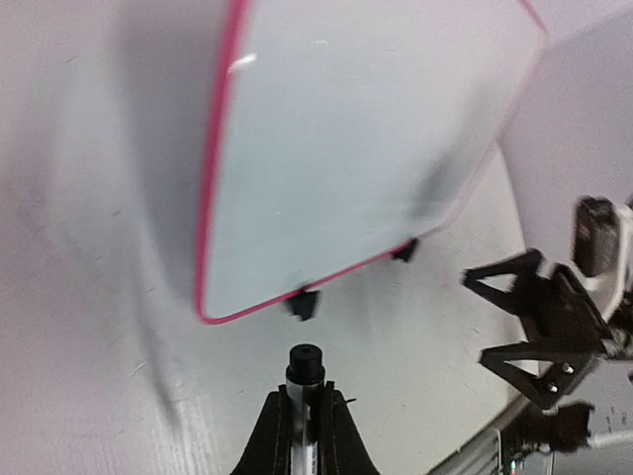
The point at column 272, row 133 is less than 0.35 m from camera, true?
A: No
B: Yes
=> B
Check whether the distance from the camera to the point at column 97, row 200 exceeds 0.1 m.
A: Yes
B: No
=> A
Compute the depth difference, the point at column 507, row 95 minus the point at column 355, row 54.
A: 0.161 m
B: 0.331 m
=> A
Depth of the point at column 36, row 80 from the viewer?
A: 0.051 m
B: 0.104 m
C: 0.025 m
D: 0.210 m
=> D
